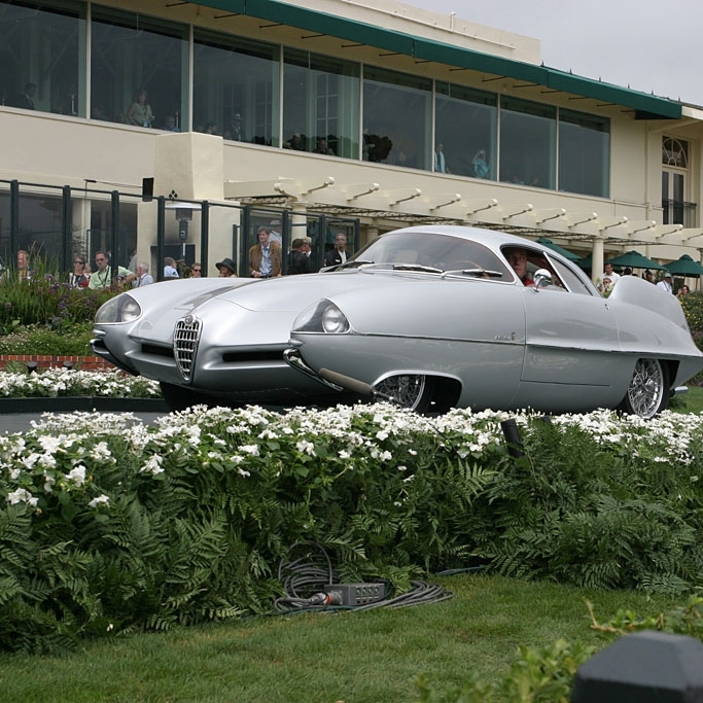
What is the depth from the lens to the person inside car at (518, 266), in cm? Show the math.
Edge pixels: (509, 247), (532, 285)
Real size across the view ≈ 35.0 cm
Size in the image = √((532 - 509)² + (285 - 247)²) = 44 px
Focal length ≈ 1290 px
Depth = focal length × real size / size in the image = 1290 × 35.0 / 44 = 1026.1 cm
